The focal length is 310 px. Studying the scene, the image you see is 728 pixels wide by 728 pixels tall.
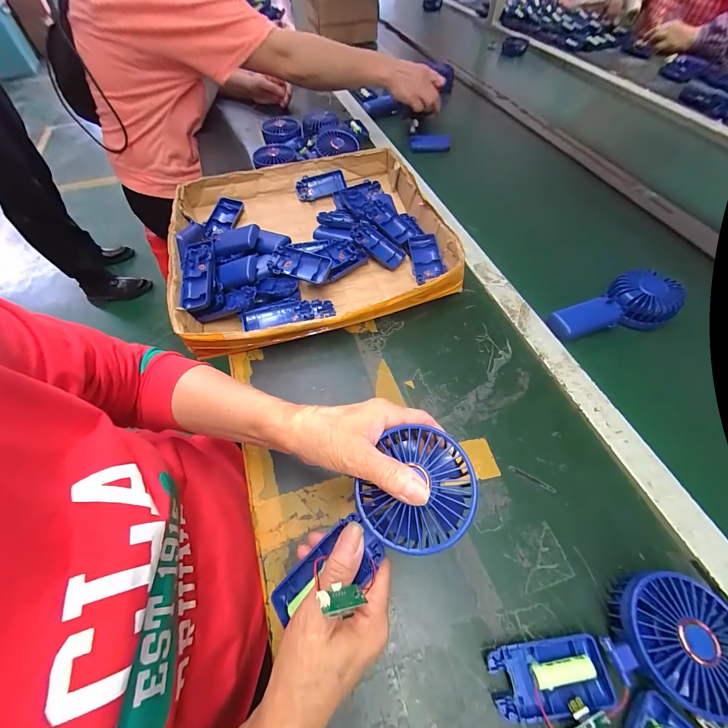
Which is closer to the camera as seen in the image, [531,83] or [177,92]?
[177,92]

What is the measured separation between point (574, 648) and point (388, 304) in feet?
1.260

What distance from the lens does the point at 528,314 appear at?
45.2 centimetres

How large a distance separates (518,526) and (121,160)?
1.062 metres

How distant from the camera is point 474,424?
1.234 ft

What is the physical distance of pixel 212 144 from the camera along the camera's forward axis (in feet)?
2.355

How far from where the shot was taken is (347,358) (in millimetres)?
425

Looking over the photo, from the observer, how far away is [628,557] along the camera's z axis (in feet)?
0.983

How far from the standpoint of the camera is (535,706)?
0.798 feet

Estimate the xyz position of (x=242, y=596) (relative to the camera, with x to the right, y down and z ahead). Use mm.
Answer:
(-123, 234, 310)

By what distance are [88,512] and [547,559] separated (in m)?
0.378

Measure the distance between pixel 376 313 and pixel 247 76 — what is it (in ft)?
2.632

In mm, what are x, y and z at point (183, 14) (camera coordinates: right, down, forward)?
(-291, -565, 497)

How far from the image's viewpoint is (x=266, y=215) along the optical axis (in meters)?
0.590

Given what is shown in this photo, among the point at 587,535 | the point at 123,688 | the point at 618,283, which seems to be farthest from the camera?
the point at 618,283

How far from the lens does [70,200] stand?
1.529 m

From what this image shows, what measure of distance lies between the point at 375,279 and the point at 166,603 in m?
0.440

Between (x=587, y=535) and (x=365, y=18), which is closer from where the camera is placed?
(x=587, y=535)

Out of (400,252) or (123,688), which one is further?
(400,252)

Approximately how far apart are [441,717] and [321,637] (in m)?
0.151

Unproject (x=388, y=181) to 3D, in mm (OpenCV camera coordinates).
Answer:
(48, -363, 612)

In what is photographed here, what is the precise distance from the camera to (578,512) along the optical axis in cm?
32.3

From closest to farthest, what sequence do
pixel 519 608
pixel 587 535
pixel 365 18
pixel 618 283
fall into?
pixel 519 608, pixel 587 535, pixel 618 283, pixel 365 18
